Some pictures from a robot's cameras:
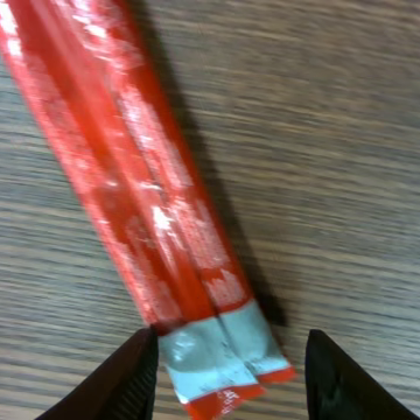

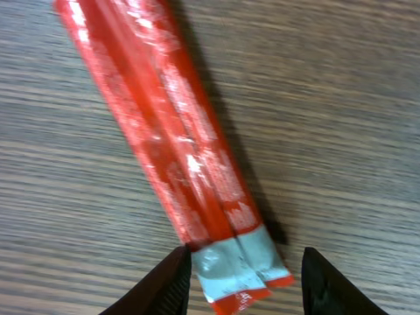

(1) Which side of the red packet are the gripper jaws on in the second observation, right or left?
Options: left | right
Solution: right
